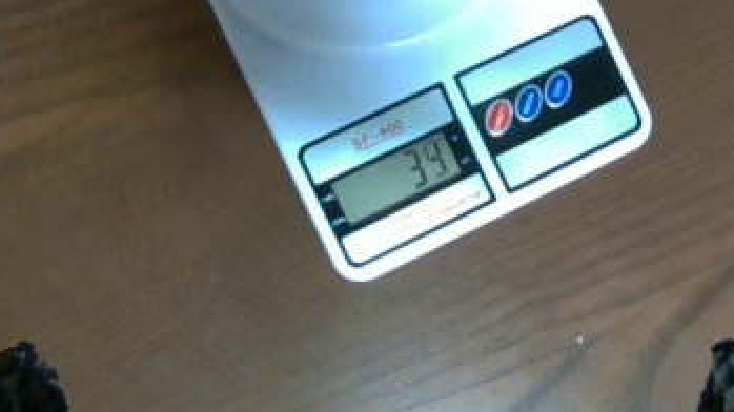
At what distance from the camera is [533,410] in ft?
0.98

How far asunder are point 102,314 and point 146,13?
13.5cm

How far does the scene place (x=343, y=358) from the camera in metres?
0.30

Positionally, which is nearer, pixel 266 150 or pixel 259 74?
pixel 259 74

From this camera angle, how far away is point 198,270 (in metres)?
0.30

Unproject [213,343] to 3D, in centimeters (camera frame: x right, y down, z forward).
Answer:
(-6.5, 5.8, 29.9)

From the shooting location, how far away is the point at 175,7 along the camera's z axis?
309 mm

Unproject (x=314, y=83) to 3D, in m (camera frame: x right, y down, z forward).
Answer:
(-0.022, -0.052, 0.284)

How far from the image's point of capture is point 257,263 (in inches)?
11.88

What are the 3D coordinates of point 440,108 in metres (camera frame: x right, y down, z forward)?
(0.031, -0.042, 0.287)

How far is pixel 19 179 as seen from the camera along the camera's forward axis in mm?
302

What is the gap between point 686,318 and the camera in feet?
1.00

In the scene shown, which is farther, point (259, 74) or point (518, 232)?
point (518, 232)

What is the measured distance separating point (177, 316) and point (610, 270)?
0.19 metres

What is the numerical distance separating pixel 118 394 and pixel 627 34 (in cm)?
27.8

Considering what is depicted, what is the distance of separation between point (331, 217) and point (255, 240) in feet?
0.13

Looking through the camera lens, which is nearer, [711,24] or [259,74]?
[259,74]

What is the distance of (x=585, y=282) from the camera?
0.998 feet

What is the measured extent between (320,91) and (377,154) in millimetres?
35

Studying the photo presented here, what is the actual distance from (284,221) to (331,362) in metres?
0.06

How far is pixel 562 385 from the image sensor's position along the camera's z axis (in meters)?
0.30
